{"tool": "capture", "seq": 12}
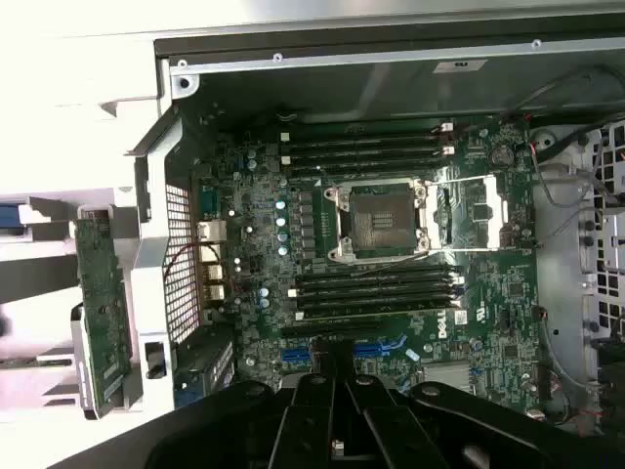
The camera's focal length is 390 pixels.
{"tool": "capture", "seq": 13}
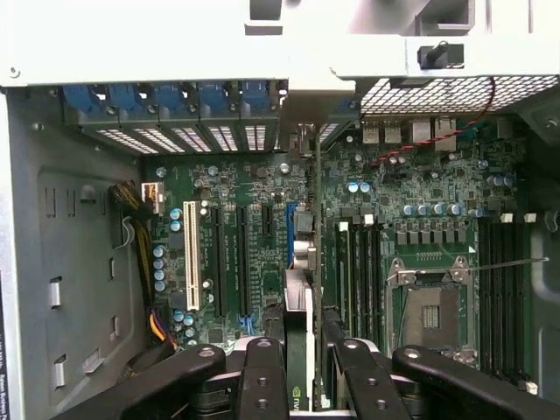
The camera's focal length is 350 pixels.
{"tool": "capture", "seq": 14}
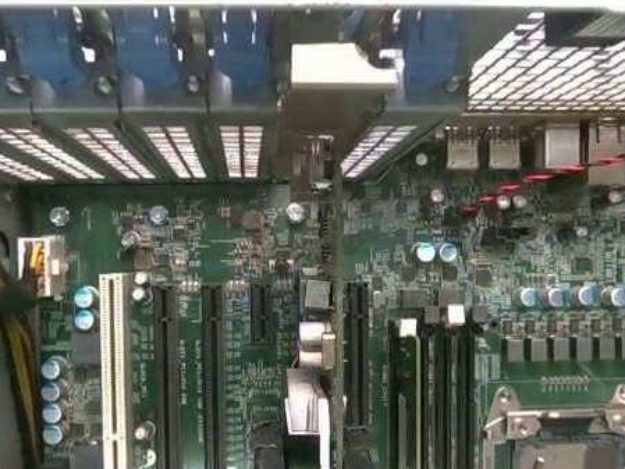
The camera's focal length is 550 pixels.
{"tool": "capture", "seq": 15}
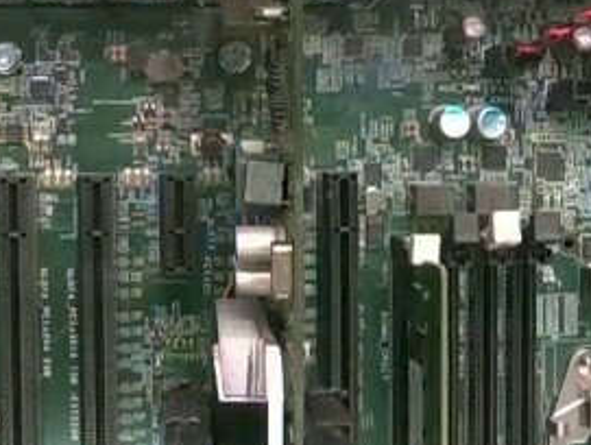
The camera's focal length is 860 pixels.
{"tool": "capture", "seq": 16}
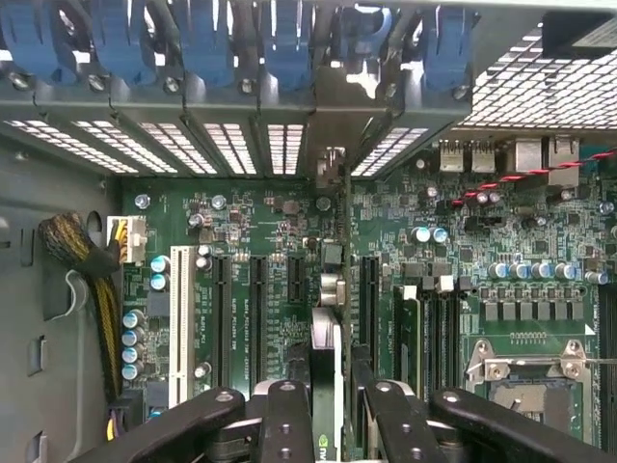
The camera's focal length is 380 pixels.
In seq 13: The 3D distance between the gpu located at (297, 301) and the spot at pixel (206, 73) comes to 10 centimeters.
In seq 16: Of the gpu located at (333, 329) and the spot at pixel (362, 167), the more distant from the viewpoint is the spot at pixel (362, 167).
